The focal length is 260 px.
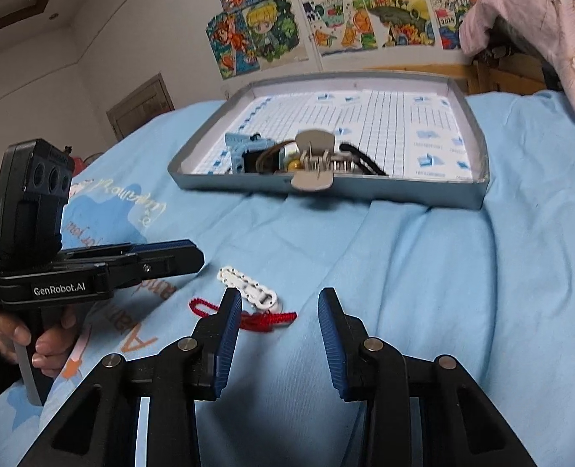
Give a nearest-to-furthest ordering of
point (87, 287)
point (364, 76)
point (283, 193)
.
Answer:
point (87, 287)
point (283, 193)
point (364, 76)

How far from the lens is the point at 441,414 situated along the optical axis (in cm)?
4.7

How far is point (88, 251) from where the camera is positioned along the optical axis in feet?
0.511

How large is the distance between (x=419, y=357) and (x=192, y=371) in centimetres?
9.2

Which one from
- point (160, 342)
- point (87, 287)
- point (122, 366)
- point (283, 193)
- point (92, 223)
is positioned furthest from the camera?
point (92, 223)

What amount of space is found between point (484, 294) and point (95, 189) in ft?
1.529

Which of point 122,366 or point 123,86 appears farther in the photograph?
point 123,86

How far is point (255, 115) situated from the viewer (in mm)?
370

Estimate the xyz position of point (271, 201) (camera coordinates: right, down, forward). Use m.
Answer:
(-0.015, -0.030, 0.242)

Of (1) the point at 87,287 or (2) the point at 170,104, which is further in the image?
(2) the point at 170,104

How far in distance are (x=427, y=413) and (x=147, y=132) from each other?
22.32 inches

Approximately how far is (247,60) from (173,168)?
3.610 ft

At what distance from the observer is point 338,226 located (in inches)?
7.49

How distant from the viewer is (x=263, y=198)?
248mm

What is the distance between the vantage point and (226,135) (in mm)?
313

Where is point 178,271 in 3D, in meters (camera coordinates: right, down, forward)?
(-0.070, 0.024, 0.155)

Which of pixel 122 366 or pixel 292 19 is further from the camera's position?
pixel 292 19

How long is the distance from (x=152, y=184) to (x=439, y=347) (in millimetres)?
373

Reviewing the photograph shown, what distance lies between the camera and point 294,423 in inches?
3.47

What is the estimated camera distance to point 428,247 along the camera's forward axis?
5.53 inches

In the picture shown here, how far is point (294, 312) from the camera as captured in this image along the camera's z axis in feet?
0.431

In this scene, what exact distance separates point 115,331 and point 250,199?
172 mm

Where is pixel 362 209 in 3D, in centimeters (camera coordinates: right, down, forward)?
(6.0, -1.9, 20.0)
